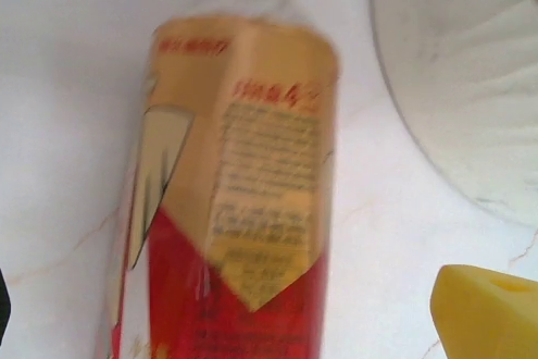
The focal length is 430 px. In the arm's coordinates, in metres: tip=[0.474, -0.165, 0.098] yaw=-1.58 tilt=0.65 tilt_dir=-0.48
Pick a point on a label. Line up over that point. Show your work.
Label: at (219, 293)
Spot straight below the gripper: (203, 277)
Offset right in the picture: about 0.004 m
Offset up in the picture: about -0.004 m
Picture right, in the arm's axes = (cos(yaw), sin(yaw)) = (cos(-1.58), sin(-1.58)) = (-0.009, -1.000)
Picture up, in the arm's axes = (-sin(yaw), cos(yaw)) = (1.000, -0.009)
Move = offset right * picture right + offset up * picture up = 0.004 * (-0.009, -1.000) + (-0.004) * (1.000, -0.009) = (-0.004, -0.004) m
Goal = tip + move = (0.474, -0.165) + (-0.004, -0.004) = (0.470, -0.169) m
Distance to move = sqrt((-0.004)^2 + (-0.004)^2) = 0.006 m
Lined up before the move (within 0.02 m)? 0.006 < 0.02, so yes
